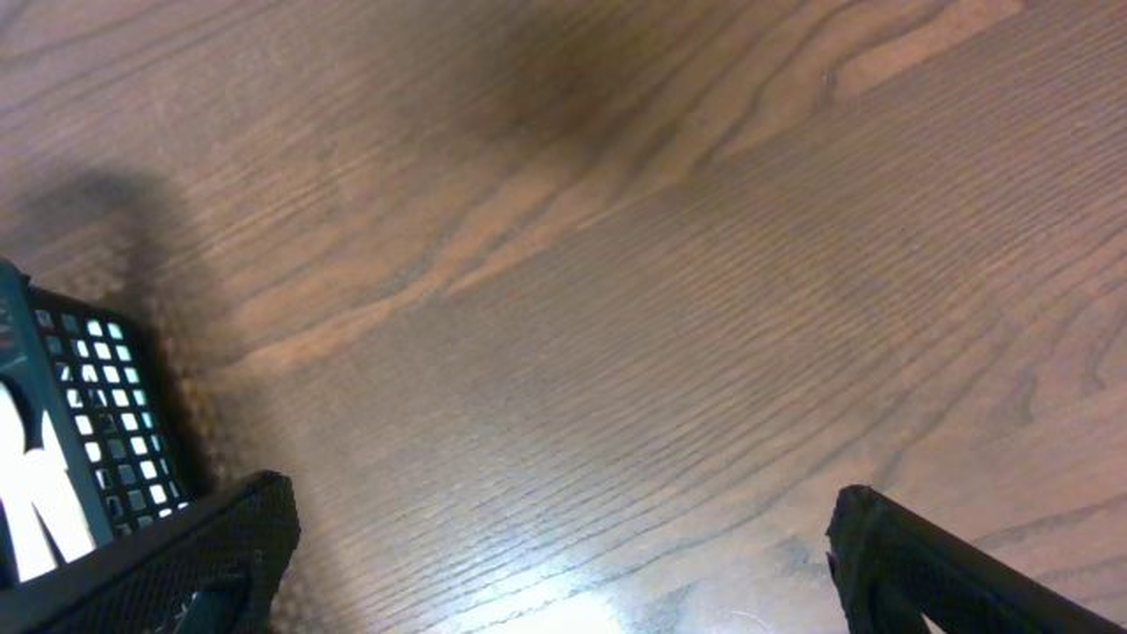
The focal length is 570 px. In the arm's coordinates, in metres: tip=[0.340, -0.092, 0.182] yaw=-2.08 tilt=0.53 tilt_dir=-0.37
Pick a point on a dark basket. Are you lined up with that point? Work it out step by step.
Dark basket: at (76, 351)
Where the gripper would land: (591, 421)
Gap right in the image ≈ -0.227 m
Gap up in the image ≈ 0.033 m
Image right, in the arm's axes = (cos(yaw), sin(yaw)) = (cos(-2.08), sin(-2.08)) = (-0.487, -0.873)
Image up, in the arm's axes = (-sin(yaw), cos(yaw)) = (0.873, -0.487)
Move = gap right * image right + gap up * image up = -0.227 * (-0.487, -0.873) + 0.033 * (0.873, -0.487) = (0.139, 0.182) m
New position = tip + move = (0.340, -0.092) + (0.139, 0.182) = (0.479, 0.090) m
Distance to move = sqrt(0.139^2 + 0.182^2) = 0.229 m
Lined up (within 0.02 m)? 0.229 >= 0.02, so no
